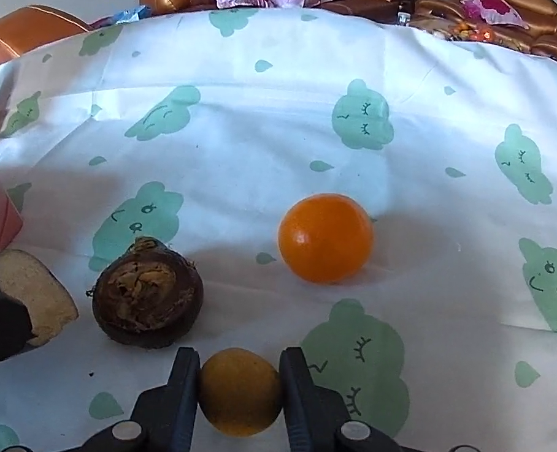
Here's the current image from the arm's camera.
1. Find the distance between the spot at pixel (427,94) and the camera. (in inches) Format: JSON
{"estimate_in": 9.8}
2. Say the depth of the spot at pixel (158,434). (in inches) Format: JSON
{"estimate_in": 2.8}
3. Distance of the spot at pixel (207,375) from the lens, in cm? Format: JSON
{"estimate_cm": 10.2}
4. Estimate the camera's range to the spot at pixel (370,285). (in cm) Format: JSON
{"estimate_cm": 15.6}
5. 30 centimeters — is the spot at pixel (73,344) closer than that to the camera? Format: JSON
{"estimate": true}
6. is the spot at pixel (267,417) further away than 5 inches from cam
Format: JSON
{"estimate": false}
